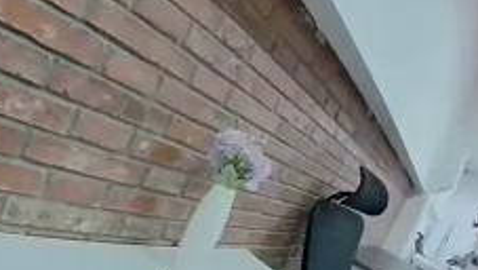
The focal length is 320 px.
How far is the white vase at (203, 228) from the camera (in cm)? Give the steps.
Actual span ≈ 16.2 cm
Edges: (192, 252), (224, 188)
Apparent span = √((224 − 192)² + (252 − 188)²) = 72 px
Distance from the camera = focal length × actual span / apparent span = 320 × 16.2 / 72 = 72.0 cm
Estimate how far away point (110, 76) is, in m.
0.51
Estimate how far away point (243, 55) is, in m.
0.73
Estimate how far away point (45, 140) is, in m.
0.46
